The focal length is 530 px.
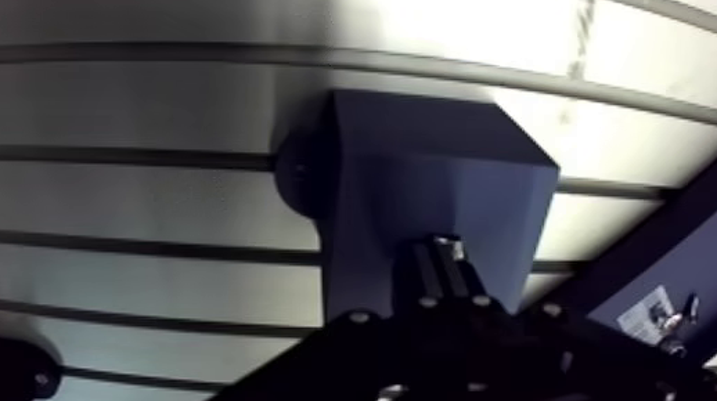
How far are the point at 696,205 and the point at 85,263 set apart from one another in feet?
1.08

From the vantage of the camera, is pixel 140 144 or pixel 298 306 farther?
pixel 298 306

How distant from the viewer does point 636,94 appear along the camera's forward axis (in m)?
0.24

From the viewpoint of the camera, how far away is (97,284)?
0.26m

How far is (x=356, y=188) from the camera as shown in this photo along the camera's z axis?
0.17 meters

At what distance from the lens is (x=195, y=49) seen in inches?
8.46

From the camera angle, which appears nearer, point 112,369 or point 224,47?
point 224,47

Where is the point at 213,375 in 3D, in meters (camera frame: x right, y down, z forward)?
(-0.086, 0.104, 0.296)

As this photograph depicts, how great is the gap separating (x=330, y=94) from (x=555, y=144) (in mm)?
110

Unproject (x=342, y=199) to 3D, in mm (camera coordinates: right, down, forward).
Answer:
(-5, 0, 169)

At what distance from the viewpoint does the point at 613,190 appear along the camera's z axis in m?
0.27

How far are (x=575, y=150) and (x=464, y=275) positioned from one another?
0.12 m

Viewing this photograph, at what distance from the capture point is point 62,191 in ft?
0.76

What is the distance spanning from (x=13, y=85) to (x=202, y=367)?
0.622 feet

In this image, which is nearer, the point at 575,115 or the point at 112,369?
the point at 575,115

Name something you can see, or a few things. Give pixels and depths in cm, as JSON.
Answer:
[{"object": "blue-grey block", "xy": [438, 170], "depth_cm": 16.8}]

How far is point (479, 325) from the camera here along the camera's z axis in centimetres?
12.6

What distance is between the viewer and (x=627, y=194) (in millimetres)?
267
